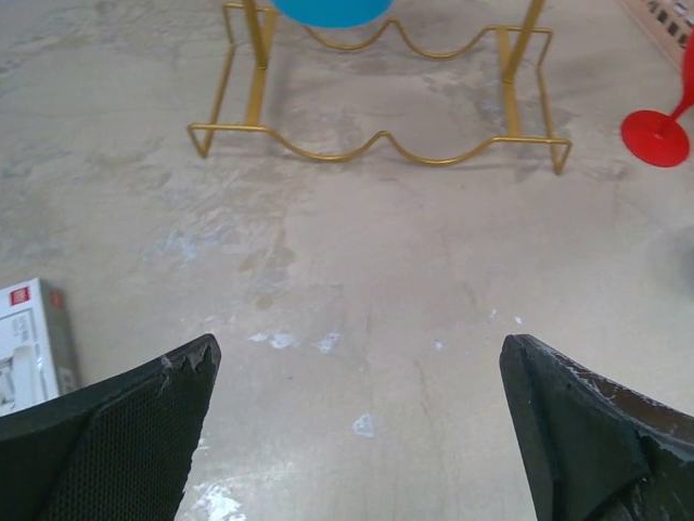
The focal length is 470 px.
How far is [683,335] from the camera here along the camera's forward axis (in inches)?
14.36

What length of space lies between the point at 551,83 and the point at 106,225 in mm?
465

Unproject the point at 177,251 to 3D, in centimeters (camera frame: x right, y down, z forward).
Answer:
(-14.2, -0.8, 40.8)

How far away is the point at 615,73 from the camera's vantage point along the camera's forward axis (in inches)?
19.59

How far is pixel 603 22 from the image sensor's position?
1.757ft

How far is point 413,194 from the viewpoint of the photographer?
0.429 meters

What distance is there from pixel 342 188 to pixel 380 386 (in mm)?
183

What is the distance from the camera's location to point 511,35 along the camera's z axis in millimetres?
524

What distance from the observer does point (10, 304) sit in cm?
35.2

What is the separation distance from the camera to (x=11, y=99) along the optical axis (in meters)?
0.484

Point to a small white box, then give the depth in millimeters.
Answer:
[12, 346], 338 millimeters

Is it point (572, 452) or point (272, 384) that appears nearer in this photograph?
point (572, 452)

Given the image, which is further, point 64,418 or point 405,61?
point 405,61

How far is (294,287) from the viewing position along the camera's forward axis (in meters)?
0.391

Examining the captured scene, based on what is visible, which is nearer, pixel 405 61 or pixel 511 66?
pixel 511 66

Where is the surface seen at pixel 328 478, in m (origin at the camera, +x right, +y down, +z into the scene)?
(-0.013, 0.153, 0.328)

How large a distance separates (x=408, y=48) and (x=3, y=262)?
434mm

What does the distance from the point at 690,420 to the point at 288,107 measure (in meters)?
0.455
